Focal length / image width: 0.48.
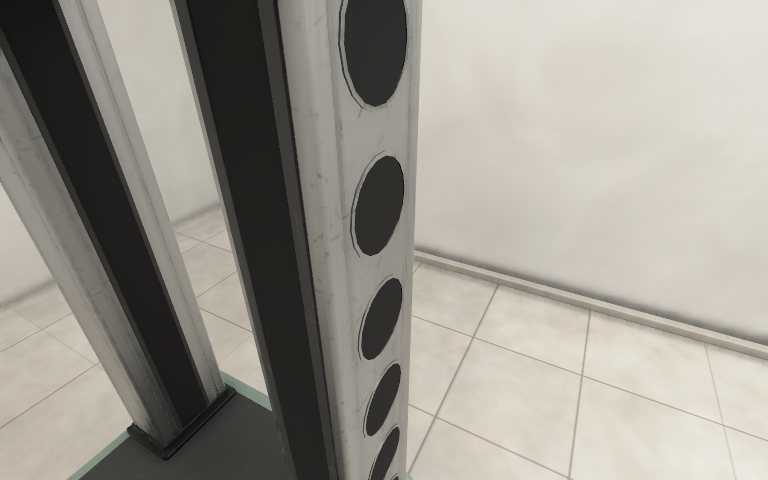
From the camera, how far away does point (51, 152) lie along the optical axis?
371 millimetres

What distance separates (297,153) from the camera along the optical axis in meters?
0.181

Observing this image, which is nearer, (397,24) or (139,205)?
(397,24)

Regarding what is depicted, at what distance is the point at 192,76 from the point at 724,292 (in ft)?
4.604

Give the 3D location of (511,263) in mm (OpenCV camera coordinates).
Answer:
(457, 84, 1367)

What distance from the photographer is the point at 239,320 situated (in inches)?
48.14

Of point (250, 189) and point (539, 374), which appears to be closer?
point (250, 189)

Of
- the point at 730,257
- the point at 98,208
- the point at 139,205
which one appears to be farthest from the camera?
the point at 730,257

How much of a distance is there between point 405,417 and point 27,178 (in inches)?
17.70

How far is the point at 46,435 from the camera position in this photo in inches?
35.16

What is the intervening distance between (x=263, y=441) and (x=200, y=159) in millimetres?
1570

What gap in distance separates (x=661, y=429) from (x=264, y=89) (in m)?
1.122

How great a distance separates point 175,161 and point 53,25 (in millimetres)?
1515

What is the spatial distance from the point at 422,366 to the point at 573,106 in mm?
830

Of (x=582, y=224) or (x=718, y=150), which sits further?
(x=582, y=224)

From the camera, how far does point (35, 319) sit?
123.8 centimetres

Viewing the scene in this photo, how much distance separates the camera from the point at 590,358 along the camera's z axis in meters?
1.072

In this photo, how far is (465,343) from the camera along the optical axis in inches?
44.34

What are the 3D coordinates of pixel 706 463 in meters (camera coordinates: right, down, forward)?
(0.693, 0.480, 0.820)

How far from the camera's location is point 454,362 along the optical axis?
1.065 metres

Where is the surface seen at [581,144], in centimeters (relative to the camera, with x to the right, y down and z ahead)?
(56.2, -27.2, 108.6)

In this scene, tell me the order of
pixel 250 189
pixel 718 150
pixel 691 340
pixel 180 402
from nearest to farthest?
pixel 250 189 → pixel 180 402 → pixel 718 150 → pixel 691 340

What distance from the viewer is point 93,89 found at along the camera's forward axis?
15.38 inches
